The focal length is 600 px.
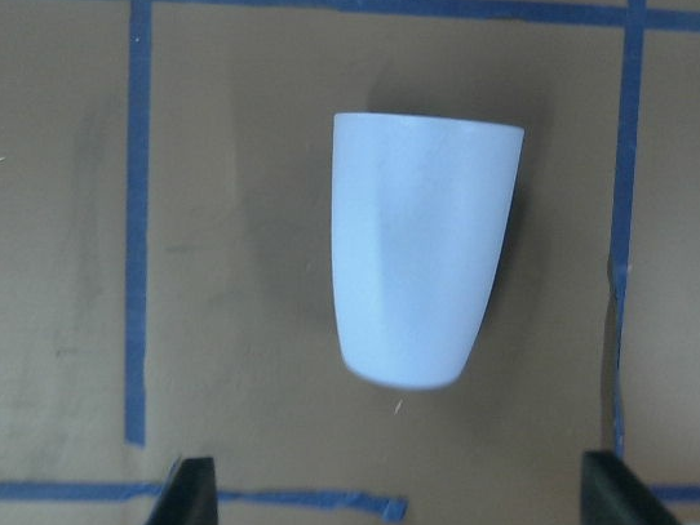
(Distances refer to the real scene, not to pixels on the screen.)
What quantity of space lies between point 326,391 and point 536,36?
198 millimetres

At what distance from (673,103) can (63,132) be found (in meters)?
0.29

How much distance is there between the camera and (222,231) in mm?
284

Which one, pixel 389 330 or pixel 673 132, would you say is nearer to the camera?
pixel 389 330

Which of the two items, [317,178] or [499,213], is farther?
[317,178]

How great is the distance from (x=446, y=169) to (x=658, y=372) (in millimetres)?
168

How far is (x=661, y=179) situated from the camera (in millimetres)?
294

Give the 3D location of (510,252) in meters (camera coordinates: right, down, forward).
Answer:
(0.079, -0.005, 0.294)

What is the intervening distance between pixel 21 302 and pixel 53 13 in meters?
0.13

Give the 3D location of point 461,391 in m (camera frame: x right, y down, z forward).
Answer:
(0.056, 0.064, 0.300)

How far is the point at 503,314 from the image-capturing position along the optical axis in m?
0.30

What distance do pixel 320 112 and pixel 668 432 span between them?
9.43 inches

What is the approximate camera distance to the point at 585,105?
0.29 metres

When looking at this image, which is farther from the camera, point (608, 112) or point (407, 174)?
point (608, 112)

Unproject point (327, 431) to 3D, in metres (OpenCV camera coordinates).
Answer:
(-0.011, 0.084, 0.298)

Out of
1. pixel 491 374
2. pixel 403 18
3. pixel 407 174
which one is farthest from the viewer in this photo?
pixel 491 374

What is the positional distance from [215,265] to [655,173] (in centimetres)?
21.9

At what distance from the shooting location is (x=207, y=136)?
278 mm

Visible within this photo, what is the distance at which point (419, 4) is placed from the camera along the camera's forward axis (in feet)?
0.91

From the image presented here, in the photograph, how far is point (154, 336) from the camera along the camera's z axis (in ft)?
0.94

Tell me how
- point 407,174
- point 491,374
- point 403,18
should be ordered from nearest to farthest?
point 407,174
point 403,18
point 491,374

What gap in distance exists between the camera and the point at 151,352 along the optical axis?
0.29 meters

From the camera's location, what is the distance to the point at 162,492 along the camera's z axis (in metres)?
0.30
